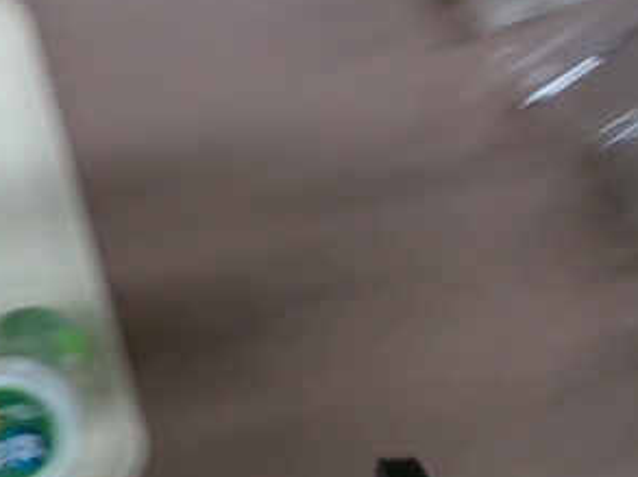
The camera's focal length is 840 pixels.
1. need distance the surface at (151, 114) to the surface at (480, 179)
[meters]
0.161 m.
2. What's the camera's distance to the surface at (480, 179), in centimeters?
42.0 cm.
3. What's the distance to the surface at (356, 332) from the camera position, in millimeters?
431 mm.
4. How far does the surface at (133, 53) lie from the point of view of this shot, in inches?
14.8 in.
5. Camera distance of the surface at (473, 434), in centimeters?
45.9 cm.
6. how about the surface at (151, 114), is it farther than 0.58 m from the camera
No.
